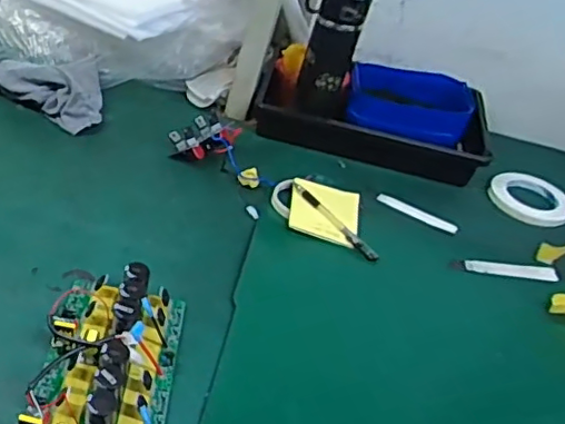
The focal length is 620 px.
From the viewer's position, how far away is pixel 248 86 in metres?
1.09

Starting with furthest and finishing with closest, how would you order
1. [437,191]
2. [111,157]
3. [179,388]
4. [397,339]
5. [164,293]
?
[437,191]
[111,157]
[397,339]
[164,293]
[179,388]

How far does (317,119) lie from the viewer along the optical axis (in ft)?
3.59

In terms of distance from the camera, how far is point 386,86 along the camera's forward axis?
1.25m

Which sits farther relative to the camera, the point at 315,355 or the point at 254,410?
the point at 315,355

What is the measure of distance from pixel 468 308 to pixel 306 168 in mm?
348

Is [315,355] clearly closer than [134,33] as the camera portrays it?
Yes

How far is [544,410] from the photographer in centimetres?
78.9

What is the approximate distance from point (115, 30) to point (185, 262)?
457 millimetres

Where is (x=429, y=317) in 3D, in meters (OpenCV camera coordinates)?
(0.172, 0.134, 0.845)

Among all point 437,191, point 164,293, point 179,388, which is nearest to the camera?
point 179,388

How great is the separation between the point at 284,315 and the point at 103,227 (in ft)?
0.87

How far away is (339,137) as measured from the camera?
1.10m

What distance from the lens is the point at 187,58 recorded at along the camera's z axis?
3.670ft

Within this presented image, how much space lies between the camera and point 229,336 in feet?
2.38

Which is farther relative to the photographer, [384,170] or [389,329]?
[384,170]

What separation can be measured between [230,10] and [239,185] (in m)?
0.39

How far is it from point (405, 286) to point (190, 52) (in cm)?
54.6

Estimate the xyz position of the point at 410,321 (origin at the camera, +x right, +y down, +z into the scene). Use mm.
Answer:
(149, 138, 833)

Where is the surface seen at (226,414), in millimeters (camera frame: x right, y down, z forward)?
(-61, 216, 657)

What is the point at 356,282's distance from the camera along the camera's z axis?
871 millimetres

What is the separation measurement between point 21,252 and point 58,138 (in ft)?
0.93

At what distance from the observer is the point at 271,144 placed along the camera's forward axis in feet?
3.62
